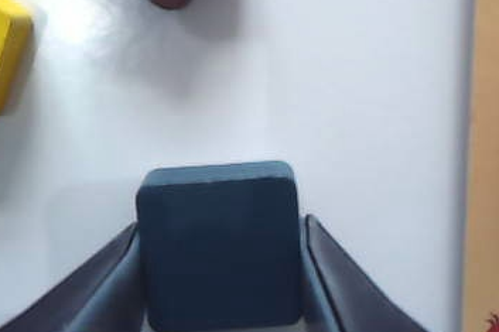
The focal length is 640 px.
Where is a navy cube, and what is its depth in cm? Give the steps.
Location: (219, 225)
Endpoints: (214, 165), (225, 327)
Apparent size = sqrt((225 - 214)^2 + (327 - 165)^2) = 162 px
Actual size ≈ 3.1 cm
Depth = focal length * actual size / apparent size = 640 * 3.1 / 162 = 12.2 cm
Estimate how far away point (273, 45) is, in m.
0.140
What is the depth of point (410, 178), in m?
0.146
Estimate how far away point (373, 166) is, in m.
0.145
